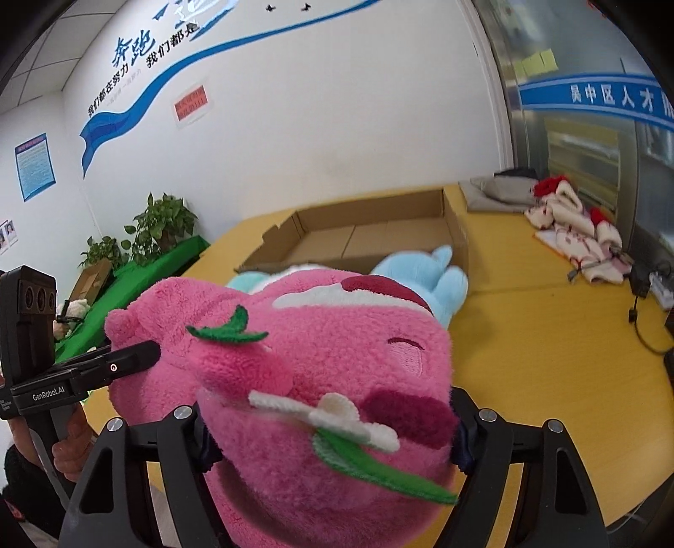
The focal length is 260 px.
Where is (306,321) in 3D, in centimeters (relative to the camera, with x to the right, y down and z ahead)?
(-1.0, 1.1, 9.2)

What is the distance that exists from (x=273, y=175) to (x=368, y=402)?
1226 millimetres

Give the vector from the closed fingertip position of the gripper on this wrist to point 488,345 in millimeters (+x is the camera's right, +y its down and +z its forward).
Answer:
(204, 37, 167)

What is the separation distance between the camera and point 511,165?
2.749 feet

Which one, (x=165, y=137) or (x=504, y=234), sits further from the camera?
(x=165, y=137)

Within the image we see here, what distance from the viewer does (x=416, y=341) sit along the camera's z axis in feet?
0.278

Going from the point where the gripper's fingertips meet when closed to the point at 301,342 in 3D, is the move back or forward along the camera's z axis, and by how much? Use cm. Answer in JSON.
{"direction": "back", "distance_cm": 4.6}

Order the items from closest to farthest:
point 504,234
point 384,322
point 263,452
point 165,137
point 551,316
point 263,452 < point 384,322 < point 551,316 < point 504,234 < point 165,137

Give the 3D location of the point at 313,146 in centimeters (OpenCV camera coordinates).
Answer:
(-9.0, -62.8, 100.4)

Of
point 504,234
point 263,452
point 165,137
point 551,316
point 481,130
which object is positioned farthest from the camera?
point 165,137

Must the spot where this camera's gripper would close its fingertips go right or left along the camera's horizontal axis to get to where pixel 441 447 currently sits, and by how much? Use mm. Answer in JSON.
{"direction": "right", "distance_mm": 33}

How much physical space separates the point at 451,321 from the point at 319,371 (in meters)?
0.330

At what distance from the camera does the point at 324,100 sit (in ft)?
2.864

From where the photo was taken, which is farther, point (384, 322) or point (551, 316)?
point (551, 316)

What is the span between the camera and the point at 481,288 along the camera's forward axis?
1.285 ft

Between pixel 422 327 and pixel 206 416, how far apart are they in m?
0.080

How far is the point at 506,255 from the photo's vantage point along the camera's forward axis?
0.448 m

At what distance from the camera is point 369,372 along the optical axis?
74mm

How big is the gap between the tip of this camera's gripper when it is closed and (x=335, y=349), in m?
0.052

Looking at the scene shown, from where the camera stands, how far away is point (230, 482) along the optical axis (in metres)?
0.071

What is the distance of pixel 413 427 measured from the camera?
0.217 ft

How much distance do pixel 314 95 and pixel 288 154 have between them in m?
0.303

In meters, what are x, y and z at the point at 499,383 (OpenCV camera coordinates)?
(0.194, 0.109, 0.246)

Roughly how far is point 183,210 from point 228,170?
1.239ft

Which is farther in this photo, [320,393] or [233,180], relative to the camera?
[233,180]

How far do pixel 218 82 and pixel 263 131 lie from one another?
392 millimetres

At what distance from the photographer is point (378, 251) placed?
1.882ft
